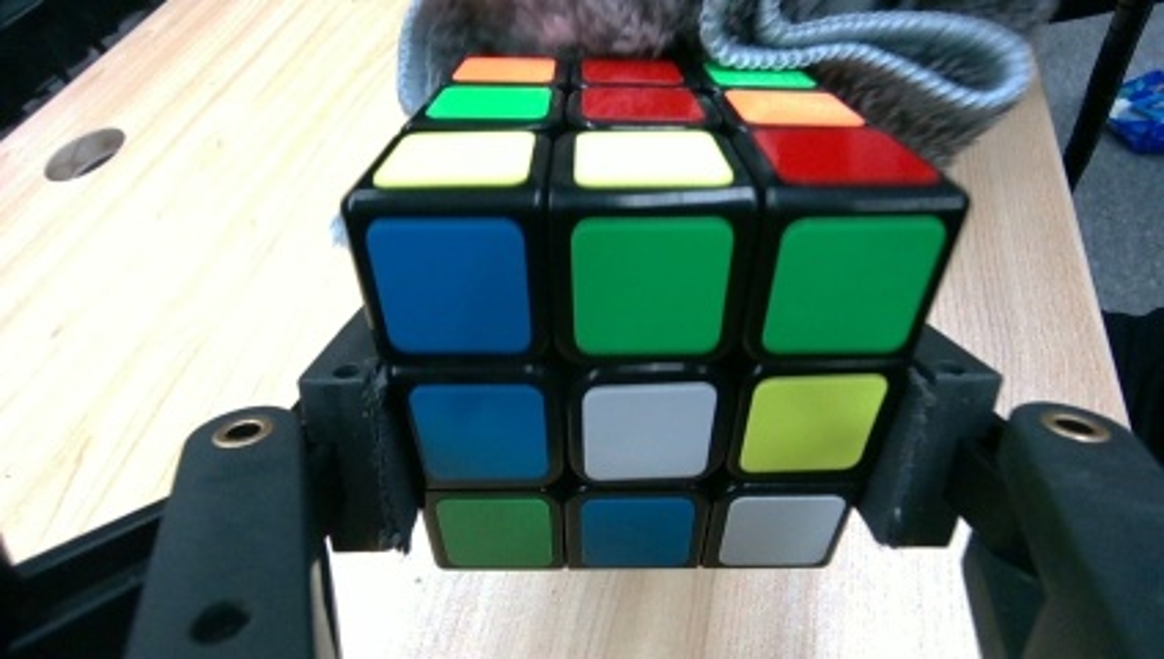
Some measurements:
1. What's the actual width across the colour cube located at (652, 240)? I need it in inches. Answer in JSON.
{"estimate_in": 2.5}
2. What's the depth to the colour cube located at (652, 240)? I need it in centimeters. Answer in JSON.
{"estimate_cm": 6.3}
